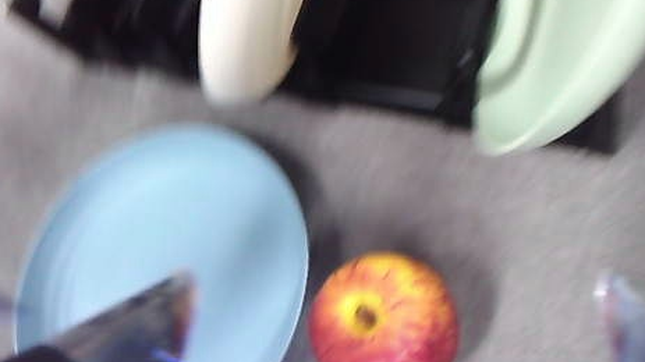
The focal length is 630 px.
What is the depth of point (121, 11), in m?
0.463
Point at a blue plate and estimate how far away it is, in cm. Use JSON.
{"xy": [192, 199], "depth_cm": 41.4}
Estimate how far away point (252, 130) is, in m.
0.431
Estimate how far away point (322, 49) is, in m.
0.389
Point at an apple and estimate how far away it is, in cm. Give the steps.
Pixel: (382, 315)
Endpoints: (309, 325), (457, 325)
Size in the image = 457 - 309 = 148 px
Actual size ~ 7.1 cm
Distance from the camera = focal length * actual size / size in the image = 630 * 7.1 / 148 = 30.2 cm
